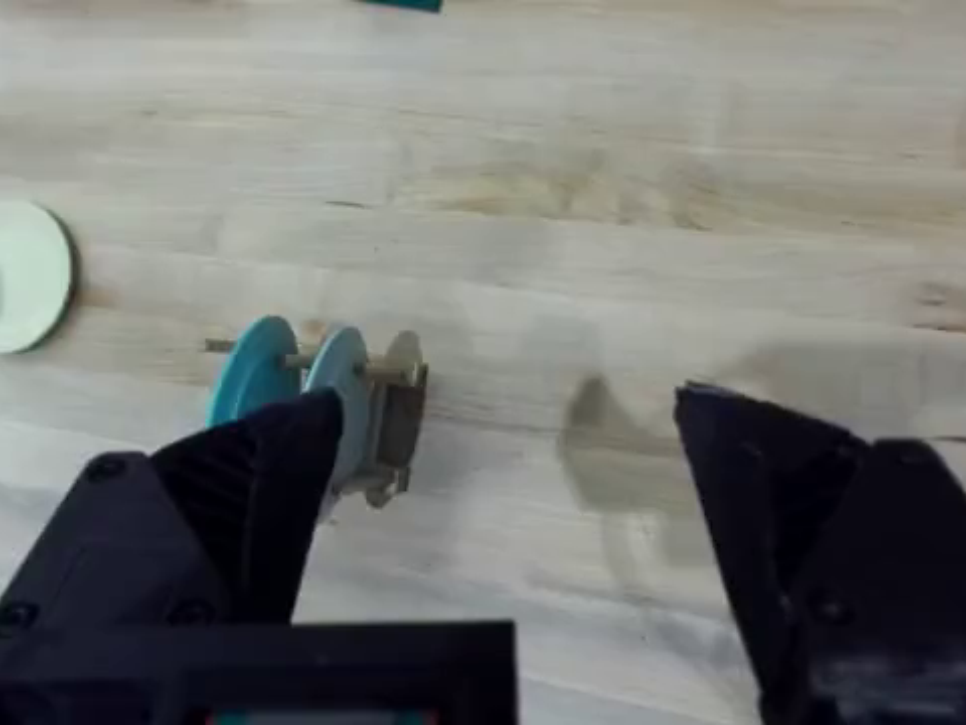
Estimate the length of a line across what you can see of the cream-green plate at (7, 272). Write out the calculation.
Actual size ≈ 11.7 cm
Edges: (8, 200), (17, 351)
Size in pixels = √((17 − 8)² + (351 − 200)²) = 151 px
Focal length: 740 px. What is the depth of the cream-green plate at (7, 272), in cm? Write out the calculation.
Distance = focal length × actual size ÷ size in pixels = 740 × 11.7 ÷ 151 = 57.3 cm
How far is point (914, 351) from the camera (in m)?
0.41
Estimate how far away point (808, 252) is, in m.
0.42
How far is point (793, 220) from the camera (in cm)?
42.6
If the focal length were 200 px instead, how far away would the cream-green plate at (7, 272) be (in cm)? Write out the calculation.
Distance = focal length × actual size ÷ size in pixels = 200 × 11.7 ÷ 151 = 15.5 cm
